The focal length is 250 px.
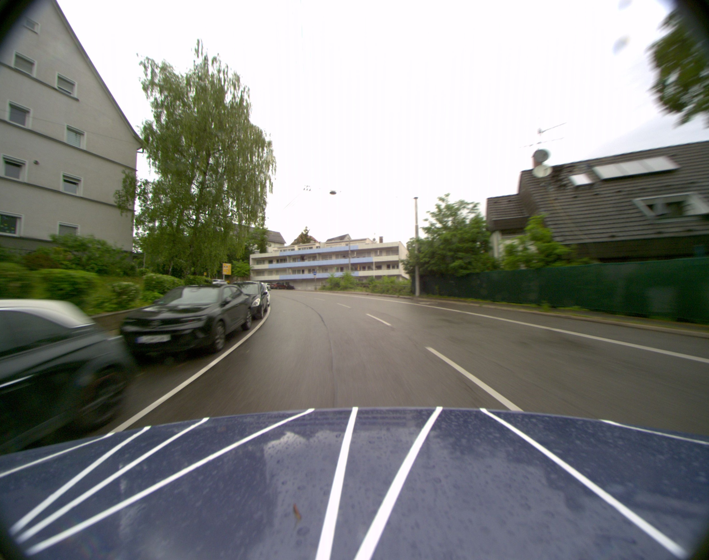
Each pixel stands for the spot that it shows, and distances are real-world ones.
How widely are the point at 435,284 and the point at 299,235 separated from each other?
65.7 meters

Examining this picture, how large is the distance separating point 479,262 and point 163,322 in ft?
54.6

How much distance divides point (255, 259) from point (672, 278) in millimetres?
64823

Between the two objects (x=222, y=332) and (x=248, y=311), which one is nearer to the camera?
(x=222, y=332)

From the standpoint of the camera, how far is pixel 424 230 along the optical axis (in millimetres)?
16515

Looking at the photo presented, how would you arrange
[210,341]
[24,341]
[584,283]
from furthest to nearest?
[584,283]
[210,341]
[24,341]

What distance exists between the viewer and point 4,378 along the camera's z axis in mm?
2050

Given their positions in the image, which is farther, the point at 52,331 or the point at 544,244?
the point at 544,244

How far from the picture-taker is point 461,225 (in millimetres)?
17702

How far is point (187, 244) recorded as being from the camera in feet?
51.4

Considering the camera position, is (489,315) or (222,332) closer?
(222,332)

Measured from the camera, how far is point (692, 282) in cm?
690

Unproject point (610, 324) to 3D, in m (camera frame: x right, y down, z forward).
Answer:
(7.57, 1.25, 7.39)

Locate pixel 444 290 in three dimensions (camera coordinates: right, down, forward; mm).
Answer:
(6541, 576, 18434)

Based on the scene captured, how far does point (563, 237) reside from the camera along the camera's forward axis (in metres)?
11.9

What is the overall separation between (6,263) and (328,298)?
17252 mm

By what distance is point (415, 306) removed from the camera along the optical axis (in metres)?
14.9

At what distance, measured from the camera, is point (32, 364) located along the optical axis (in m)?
2.31

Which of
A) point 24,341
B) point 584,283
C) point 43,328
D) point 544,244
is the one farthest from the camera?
point 544,244

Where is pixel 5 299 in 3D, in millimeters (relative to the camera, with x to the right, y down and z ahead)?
(-6709, 317, 4762)

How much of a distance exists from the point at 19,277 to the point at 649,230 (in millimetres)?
20506

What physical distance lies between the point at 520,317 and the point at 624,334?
3205 mm

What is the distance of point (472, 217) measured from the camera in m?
19.7
